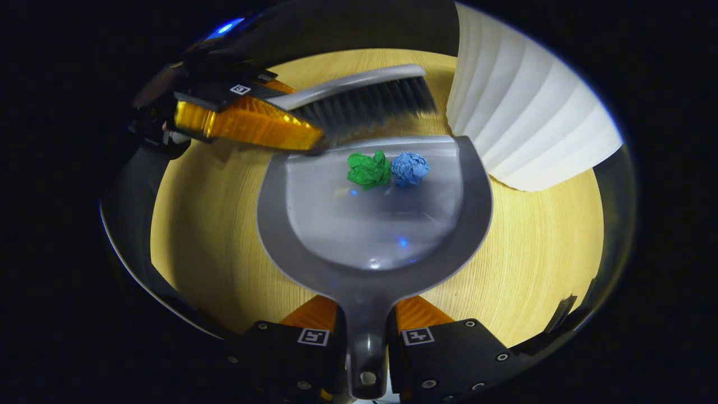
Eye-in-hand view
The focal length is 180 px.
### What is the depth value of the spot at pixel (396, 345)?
63 mm

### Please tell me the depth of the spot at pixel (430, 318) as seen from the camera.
80 mm

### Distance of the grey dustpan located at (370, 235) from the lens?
157 mm

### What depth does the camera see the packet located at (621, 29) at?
not in frame

